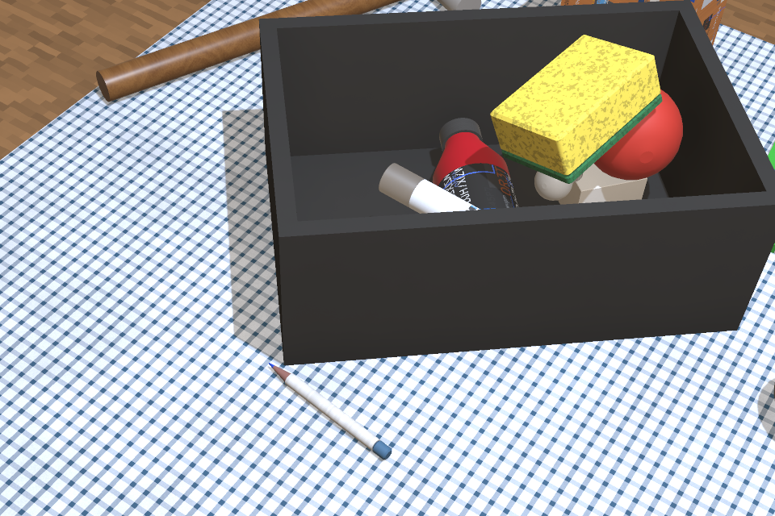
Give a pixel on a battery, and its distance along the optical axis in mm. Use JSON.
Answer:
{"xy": [419, 192], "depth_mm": 744}

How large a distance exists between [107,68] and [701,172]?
444 millimetres

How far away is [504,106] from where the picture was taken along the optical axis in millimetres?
737

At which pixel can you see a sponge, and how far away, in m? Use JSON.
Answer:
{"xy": [577, 107], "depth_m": 0.713}

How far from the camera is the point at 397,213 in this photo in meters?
0.831

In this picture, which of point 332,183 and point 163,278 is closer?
point 163,278

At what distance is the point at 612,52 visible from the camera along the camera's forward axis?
743 millimetres

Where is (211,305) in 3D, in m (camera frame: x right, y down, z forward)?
(-0.116, 0.031, 0.772)

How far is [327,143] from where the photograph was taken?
33.88 inches

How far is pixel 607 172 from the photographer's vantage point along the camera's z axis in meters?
0.793

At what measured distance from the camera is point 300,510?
26.51 inches

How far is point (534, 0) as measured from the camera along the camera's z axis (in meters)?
1.013

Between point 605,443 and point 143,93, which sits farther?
point 143,93

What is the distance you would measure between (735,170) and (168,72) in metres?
0.432

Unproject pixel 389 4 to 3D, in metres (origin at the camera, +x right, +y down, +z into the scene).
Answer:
(0.002, -0.215, 0.993)

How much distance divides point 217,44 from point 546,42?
0.265 m

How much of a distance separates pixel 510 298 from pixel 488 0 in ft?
1.251

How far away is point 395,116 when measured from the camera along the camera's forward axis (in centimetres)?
84.9

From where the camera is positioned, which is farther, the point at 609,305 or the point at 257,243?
the point at 257,243
